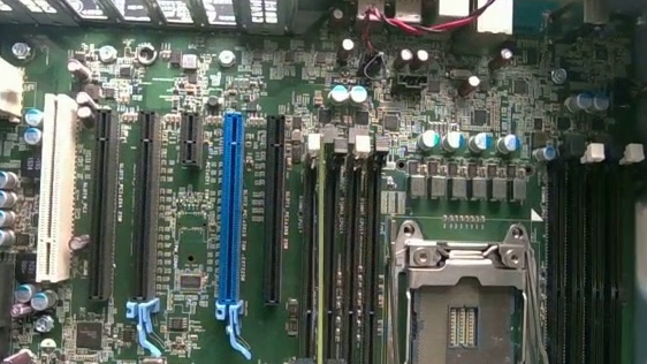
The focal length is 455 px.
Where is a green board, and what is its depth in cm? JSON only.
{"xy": [194, 49], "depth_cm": 22.7}
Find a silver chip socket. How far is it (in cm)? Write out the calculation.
Pixel: (462, 319)
Edges: (405, 322), (534, 326)
Size in pixels = sqrt((534 - 405)^2 + (326 - 322)^2) = 129 px
True size ≈ 6.7 cm
Depth = focal length * true size / size in pixels = 455 * 6.7 / 129 = 23.6 cm
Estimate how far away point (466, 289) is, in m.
0.225
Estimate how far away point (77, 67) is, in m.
0.212
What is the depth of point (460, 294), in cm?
22.5
